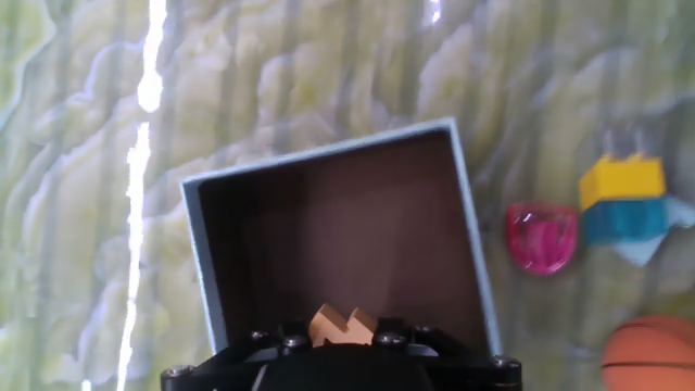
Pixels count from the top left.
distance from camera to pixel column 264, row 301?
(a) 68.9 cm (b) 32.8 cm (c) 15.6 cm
(b)
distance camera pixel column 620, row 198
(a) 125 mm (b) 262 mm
(b)
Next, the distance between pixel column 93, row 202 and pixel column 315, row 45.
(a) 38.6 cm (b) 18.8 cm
(b)
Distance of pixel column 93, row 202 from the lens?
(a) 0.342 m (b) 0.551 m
(a)
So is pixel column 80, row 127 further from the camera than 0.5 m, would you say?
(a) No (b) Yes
(a)
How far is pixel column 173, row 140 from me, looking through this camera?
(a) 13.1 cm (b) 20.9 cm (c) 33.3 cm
(c)
